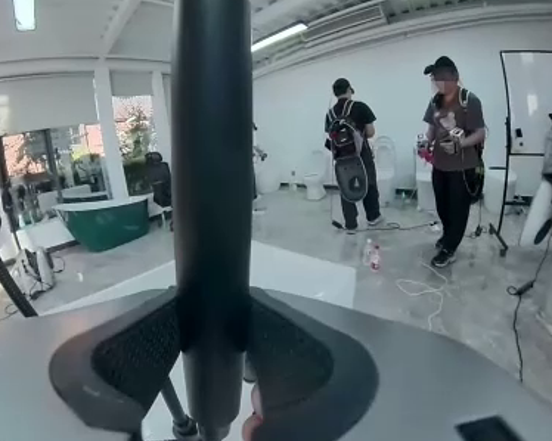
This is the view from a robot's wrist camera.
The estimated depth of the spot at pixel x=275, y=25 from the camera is 9 ft.
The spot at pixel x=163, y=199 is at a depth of 9 ft.
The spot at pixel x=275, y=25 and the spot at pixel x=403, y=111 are 8 ft apart.
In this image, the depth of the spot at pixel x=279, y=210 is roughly 11 ft.
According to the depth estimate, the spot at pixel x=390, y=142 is 10 ft from the camera.
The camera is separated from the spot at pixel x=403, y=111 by 10 ft.
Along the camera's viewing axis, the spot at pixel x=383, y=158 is 10 ft out.
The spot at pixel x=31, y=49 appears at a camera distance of 4 ft.
